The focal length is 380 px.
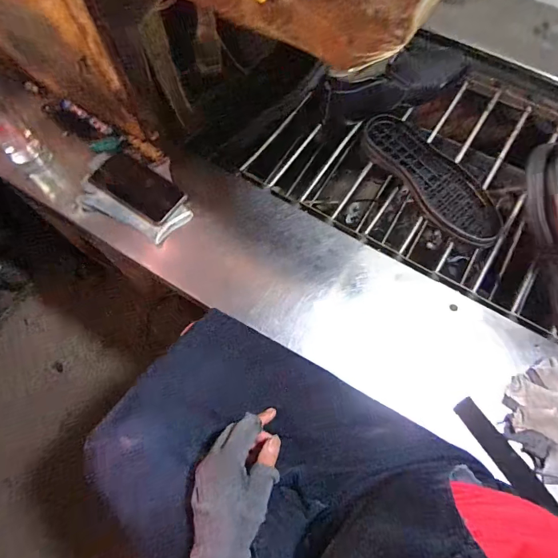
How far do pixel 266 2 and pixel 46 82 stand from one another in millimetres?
596

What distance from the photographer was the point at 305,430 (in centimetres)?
50.3

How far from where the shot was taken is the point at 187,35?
615mm

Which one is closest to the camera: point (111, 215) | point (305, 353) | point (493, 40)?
point (305, 353)

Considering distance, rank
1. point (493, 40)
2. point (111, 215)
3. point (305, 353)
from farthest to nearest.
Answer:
point (493, 40), point (111, 215), point (305, 353)

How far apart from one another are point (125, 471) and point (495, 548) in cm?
40.0

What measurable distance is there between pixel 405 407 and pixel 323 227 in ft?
0.970

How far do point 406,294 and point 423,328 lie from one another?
0.056 meters

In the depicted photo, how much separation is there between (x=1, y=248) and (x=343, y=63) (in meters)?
1.101

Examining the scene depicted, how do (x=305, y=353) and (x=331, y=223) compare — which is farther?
(x=331, y=223)

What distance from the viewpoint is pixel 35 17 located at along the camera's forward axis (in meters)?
0.553

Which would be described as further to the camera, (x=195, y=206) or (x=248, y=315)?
(x=195, y=206)

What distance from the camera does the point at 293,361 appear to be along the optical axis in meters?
0.540

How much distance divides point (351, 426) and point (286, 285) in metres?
0.221

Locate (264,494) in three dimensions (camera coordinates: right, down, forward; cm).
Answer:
(-1.6, 24.1, 42.9)

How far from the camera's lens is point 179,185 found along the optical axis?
2.136 ft

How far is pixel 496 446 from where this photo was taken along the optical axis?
0.501 m

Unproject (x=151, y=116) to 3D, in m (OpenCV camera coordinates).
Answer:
(-0.214, -0.274, 0.644)

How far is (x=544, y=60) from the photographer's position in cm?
77.9

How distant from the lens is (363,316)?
1.900ft

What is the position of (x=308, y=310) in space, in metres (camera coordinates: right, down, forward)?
(0.044, 0.047, 0.574)

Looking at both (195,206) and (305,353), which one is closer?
(305,353)

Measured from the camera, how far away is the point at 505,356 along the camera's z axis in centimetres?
54.3
